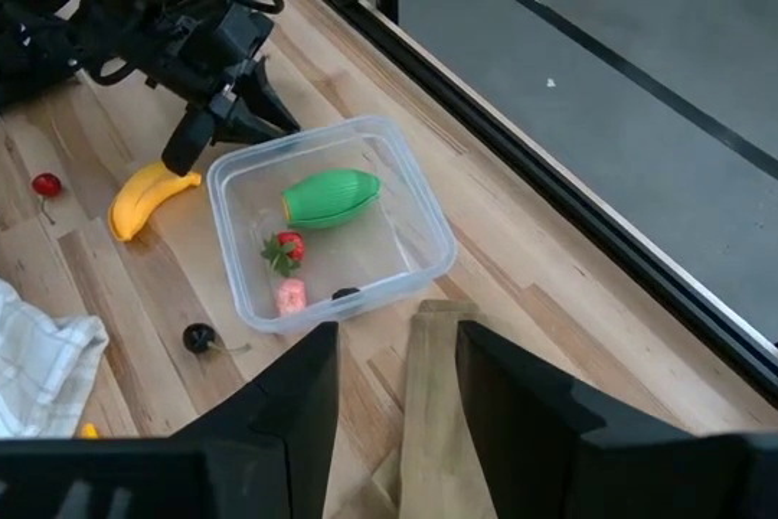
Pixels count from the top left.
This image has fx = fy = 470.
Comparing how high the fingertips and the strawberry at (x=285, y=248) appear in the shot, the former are lower.
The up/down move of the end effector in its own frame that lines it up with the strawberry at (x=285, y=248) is 0.074 m down.
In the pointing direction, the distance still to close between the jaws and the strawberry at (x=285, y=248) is 0.277 m.
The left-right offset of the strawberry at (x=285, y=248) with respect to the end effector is 0.073 m left.
